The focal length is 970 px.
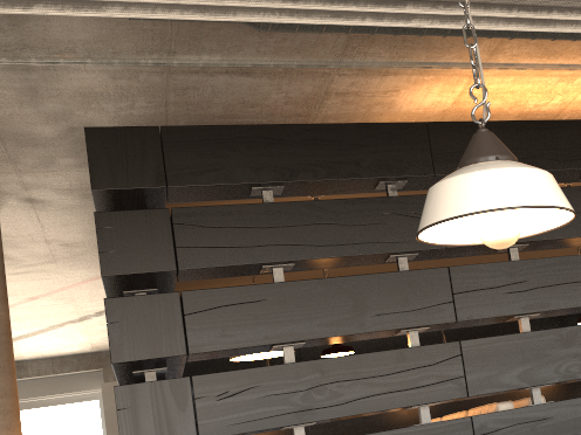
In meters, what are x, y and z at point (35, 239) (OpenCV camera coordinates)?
(-1.72, 0.19, 8.57)

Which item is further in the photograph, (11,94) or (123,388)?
(11,94)

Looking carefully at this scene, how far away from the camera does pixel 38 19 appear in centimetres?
484

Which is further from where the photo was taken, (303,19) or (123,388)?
(123,388)

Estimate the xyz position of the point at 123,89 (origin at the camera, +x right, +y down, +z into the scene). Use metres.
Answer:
(-0.75, -0.62, 5.66)

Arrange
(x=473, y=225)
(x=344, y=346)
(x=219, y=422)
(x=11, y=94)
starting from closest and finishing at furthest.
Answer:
1. (x=473, y=225)
2. (x=219, y=422)
3. (x=11, y=94)
4. (x=344, y=346)

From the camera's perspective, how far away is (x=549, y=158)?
5.32 m

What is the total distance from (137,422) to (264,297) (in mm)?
744

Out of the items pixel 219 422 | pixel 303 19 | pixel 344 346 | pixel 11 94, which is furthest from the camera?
pixel 344 346

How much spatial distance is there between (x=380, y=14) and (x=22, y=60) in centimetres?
187

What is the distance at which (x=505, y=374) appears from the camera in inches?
197

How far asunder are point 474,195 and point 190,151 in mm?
3115

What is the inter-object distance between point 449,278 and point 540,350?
60 cm

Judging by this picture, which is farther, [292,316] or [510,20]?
[292,316]

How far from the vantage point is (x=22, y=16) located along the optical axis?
4812 millimetres

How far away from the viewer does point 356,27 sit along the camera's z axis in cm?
423

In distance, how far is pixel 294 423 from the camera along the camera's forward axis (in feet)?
15.9

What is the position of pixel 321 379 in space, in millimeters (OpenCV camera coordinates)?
(128, 761, 4901)

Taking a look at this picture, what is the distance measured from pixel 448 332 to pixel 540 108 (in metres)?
5.06

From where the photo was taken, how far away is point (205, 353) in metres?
4.93

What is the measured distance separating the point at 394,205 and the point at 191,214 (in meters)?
0.91

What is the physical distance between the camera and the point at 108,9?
3879 millimetres

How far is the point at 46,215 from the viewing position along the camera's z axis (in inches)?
312
